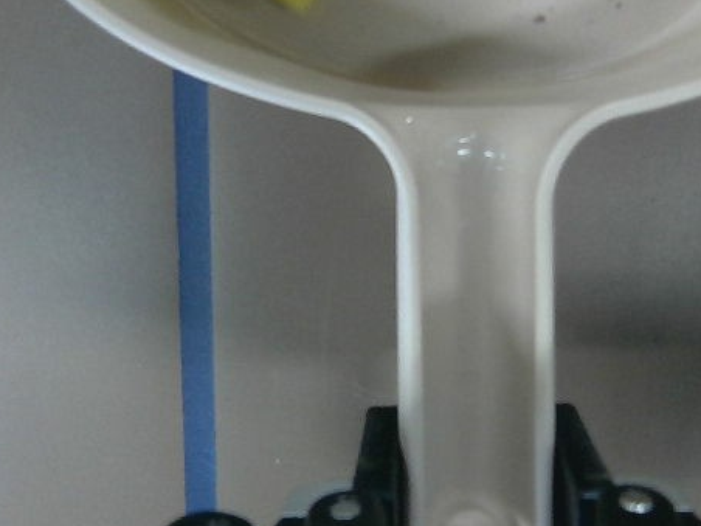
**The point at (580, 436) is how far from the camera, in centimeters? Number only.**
13.3

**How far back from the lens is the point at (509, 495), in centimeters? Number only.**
13.9

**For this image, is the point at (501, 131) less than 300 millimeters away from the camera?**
Yes

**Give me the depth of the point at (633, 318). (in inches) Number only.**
8.0

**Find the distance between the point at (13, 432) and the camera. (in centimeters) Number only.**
23.2

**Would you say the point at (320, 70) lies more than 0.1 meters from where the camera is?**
Yes

